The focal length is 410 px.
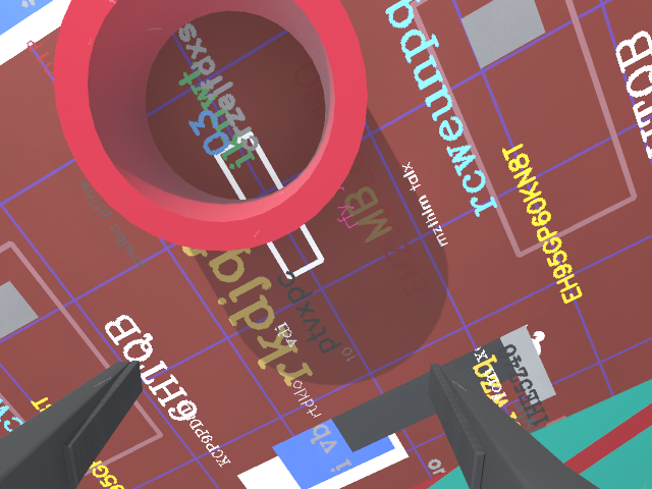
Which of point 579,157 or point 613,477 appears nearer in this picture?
point 579,157

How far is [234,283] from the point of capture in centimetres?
19.1

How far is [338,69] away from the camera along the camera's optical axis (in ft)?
0.408

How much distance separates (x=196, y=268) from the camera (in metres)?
0.187

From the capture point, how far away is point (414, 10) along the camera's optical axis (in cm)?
16.5

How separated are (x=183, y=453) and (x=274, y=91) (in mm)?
190

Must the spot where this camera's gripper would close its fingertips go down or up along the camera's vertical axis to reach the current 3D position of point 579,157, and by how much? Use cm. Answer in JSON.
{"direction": "up", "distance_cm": 8.2}

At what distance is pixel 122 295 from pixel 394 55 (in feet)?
0.534

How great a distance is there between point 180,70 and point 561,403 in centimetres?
24.7

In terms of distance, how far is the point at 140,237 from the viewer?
18.2 cm

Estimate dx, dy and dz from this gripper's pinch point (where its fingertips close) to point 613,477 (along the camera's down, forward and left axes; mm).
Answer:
(87, 103, -175)

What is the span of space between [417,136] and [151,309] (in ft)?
0.482

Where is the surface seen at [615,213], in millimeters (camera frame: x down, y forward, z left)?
(-14, 194, -133)

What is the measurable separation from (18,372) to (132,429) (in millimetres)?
63

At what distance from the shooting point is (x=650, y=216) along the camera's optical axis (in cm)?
19.5

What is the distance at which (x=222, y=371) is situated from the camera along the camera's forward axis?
202mm

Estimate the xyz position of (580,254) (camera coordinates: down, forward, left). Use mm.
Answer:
(5, 198, -120)

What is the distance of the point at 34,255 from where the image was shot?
18.1cm

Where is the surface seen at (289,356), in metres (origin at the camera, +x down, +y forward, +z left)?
(0.056, 0.202, 0.019)

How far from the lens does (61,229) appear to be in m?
0.179

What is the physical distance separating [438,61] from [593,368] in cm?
17.2
